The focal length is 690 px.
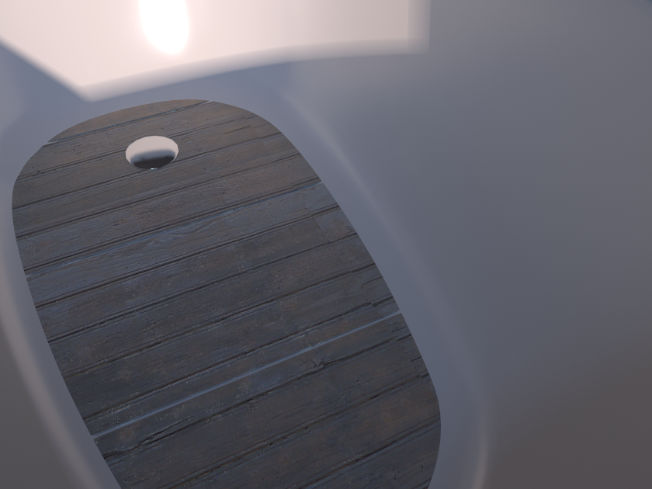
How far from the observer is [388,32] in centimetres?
141

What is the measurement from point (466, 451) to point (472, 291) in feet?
0.91

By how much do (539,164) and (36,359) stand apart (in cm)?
92

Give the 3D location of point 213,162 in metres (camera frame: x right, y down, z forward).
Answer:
(-0.26, -0.19, 1.61)

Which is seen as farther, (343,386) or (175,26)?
(175,26)

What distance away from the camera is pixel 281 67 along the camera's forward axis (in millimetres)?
1719

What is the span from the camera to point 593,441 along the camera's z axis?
924 millimetres

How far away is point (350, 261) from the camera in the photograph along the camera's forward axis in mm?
1420

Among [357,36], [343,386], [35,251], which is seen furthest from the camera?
[357,36]

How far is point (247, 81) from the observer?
5.79 ft

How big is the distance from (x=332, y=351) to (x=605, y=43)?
2.26 feet

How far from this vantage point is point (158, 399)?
120 centimetres

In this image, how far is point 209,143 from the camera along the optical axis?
64.9 inches

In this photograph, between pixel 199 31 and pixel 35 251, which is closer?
pixel 35 251

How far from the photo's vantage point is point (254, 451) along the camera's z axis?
114 cm

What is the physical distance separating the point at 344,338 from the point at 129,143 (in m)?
0.74

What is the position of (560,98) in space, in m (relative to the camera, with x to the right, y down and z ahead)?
(0.35, -0.22, 1.03)

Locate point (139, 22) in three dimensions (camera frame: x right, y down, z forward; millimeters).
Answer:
(-472, -560, 1733)

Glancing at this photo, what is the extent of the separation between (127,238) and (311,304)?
42 cm

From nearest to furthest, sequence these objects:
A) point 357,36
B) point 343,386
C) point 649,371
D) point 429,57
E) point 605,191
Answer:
1. point 649,371
2. point 605,191
3. point 343,386
4. point 429,57
5. point 357,36

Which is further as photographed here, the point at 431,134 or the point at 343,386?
the point at 431,134

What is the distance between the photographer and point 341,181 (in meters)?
1.56

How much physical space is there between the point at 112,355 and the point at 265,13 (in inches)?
36.4
